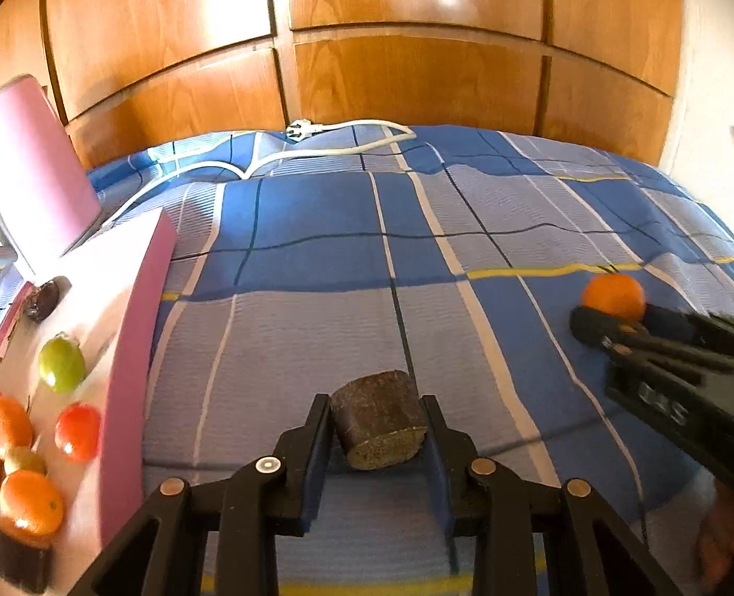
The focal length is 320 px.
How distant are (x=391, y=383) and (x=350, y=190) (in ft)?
0.660

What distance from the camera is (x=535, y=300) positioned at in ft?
0.562

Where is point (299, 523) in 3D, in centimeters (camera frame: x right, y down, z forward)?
(-1.6, 5.1, 5.9)

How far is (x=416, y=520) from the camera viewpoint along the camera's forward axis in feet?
0.303

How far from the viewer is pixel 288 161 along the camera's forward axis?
31.7cm

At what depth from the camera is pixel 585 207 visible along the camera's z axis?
0.257 metres

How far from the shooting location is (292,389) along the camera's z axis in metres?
0.136

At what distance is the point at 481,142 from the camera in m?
0.362

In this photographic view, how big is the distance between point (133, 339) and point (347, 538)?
5.29 inches

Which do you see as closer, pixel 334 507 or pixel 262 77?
pixel 334 507

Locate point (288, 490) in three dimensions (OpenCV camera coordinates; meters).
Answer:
(-0.019, 0.046, 0.067)

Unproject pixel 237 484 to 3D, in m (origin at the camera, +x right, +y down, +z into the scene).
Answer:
(-0.031, 0.044, 0.063)

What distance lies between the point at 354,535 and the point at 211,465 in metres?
0.063

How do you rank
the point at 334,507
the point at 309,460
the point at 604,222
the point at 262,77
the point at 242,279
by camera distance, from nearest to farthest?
1. the point at 309,460
2. the point at 334,507
3. the point at 242,279
4. the point at 604,222
5. the point at 262,77

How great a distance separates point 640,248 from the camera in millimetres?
208

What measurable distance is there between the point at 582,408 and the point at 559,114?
0.517 m

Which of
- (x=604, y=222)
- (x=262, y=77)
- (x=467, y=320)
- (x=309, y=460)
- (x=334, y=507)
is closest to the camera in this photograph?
(x=309, y=460)

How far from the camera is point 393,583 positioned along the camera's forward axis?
7.5 centimetres

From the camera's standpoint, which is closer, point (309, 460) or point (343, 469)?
point (309, 460)

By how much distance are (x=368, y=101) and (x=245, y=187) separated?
0.249m

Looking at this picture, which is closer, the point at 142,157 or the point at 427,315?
the point at 427,315

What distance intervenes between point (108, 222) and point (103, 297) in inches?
6.78

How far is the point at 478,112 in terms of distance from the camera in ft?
1.355
